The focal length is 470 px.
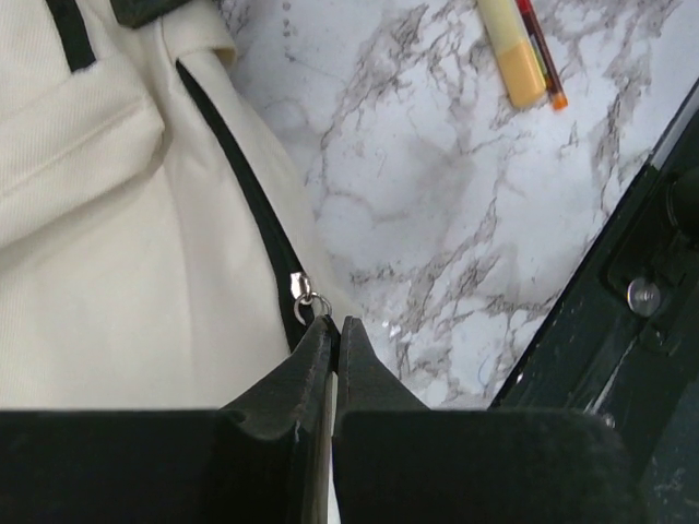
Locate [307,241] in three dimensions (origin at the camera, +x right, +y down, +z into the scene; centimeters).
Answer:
(-1.8, -0.9, 20.2)

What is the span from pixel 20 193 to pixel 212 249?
2.88 inches

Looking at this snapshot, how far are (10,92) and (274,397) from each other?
178 millimetres

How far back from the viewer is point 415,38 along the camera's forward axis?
332mm

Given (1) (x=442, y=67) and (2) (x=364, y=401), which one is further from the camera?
(1) (x=442, y=67)

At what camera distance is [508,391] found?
0.32m

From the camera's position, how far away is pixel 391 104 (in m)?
0.32

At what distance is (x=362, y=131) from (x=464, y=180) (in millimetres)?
79

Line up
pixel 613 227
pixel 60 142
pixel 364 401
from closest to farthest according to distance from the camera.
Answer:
pixel 364 401 → pixel 60 142 → pixel 613 227

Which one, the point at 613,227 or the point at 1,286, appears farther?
the point at 613,227

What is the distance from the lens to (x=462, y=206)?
325mm

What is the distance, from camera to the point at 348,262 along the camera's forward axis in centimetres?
30.2

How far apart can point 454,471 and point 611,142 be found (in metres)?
0.40

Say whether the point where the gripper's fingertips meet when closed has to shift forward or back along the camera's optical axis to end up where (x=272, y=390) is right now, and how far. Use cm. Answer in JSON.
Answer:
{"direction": "back", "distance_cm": 6.1}

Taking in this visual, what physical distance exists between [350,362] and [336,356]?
12mm

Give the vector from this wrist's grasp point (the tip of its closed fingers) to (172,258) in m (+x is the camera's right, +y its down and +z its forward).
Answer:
(-0.077, -0.022, 0.066)

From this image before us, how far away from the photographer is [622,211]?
358mm

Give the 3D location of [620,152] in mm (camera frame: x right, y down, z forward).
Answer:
(213, -86, 363)

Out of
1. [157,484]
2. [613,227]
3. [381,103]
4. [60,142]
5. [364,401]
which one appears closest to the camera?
[157,484]

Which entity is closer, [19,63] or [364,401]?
[364,401]

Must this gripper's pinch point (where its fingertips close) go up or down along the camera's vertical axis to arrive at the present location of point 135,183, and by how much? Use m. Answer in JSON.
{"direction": "up", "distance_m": 0.055}

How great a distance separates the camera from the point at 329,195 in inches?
11.99

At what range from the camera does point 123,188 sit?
21.2cm

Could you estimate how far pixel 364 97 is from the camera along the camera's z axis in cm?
31.8

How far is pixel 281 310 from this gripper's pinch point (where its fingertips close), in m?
0.05

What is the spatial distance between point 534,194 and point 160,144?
25.4 cm

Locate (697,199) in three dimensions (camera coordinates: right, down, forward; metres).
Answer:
(0.253, -0.046, 0.334)
